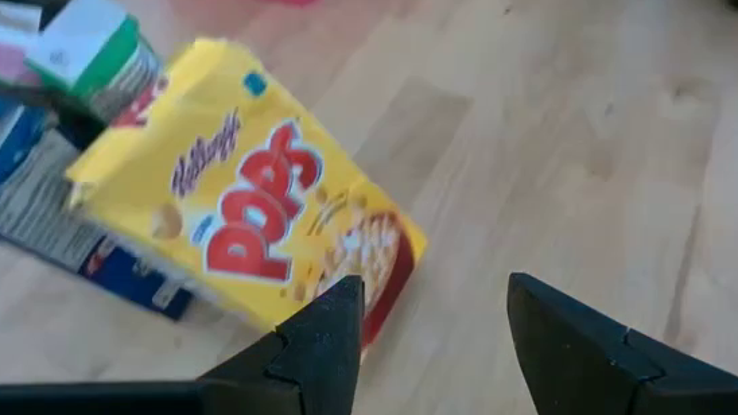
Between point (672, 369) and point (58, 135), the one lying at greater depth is point (58, 135).
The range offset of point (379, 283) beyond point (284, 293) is 2.8 centimeters.
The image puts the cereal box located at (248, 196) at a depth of 15.5 centimeters.
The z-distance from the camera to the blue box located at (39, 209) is 16.5 centimeters.
